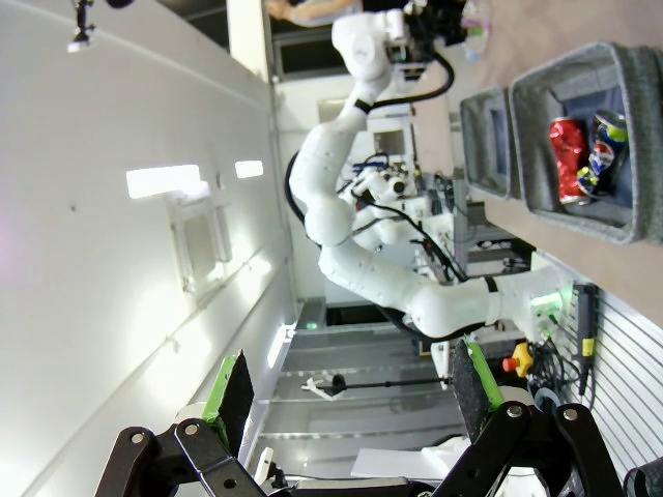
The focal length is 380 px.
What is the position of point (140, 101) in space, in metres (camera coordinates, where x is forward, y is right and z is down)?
(2.284, -1.332, -1.094)

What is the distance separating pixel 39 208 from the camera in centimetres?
140.6

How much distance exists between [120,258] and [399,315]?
180.6 centimetres

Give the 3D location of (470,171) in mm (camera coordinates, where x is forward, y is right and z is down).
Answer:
(892, 353, -216)

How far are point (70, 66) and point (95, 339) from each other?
151.1cm

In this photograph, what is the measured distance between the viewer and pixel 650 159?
0.27m

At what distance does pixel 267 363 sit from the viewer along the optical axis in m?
4.46

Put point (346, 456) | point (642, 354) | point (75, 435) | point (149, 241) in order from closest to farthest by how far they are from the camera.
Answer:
point (642, 354), point (75, 435), point (149, 241), point (346, 456)

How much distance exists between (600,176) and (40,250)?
6.489ft

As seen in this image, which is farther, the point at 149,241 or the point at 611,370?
the point at 149,241

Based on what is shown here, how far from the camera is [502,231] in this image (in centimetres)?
194.7

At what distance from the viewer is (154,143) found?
2.50 m

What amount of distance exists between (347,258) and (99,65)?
2097mm

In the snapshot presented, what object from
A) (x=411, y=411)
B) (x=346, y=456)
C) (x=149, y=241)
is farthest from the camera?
(x=411, y=411)

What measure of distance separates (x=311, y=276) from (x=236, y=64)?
3349 millimetres

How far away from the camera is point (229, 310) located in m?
3.56

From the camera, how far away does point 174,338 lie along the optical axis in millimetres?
2504

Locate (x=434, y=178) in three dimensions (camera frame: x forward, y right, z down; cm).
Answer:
(216.6, 62.1, -47.0)

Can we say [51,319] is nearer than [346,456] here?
Yes

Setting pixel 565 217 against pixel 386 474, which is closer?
pixel 565 217

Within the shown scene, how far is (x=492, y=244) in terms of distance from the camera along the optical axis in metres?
2.18

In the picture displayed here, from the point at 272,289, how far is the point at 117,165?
127.27 inches

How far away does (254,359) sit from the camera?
13.372 feet
